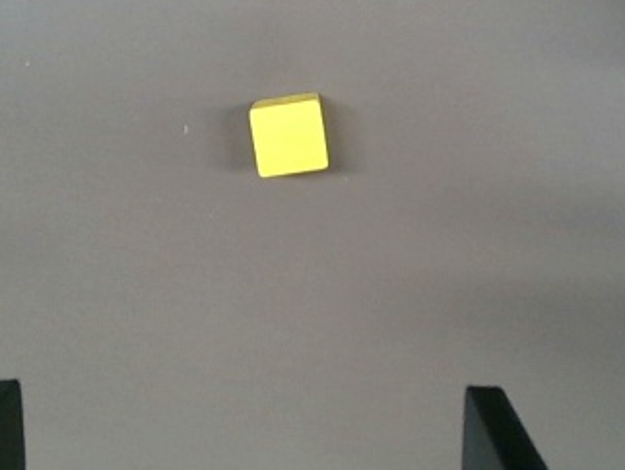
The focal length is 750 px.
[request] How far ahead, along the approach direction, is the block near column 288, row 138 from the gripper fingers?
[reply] 36.1 cm
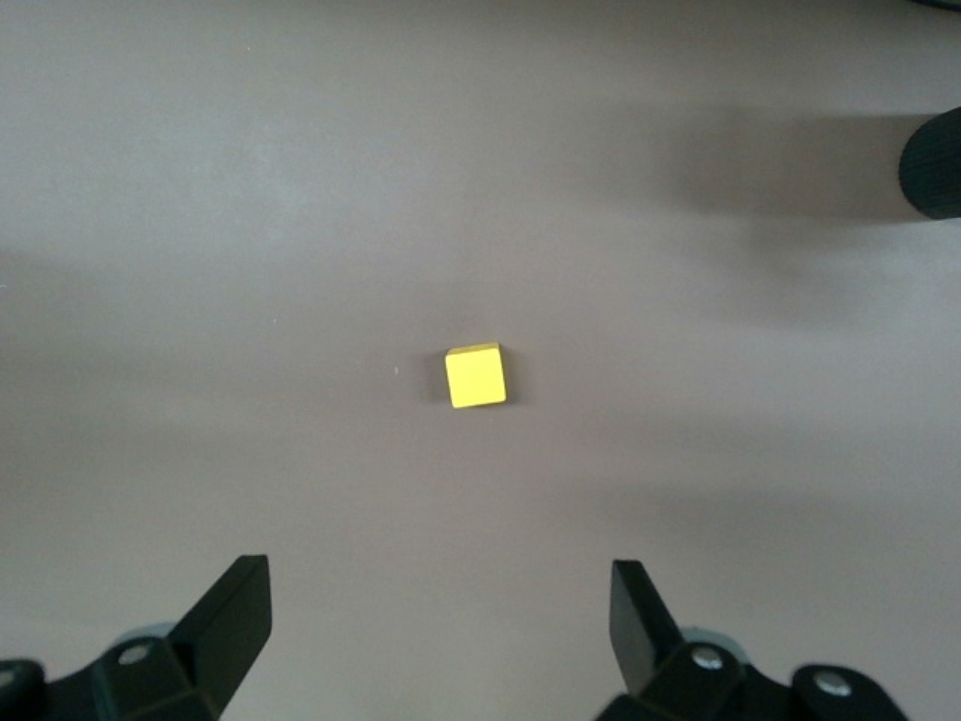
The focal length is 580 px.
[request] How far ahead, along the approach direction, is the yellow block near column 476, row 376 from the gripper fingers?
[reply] 36.2 cm
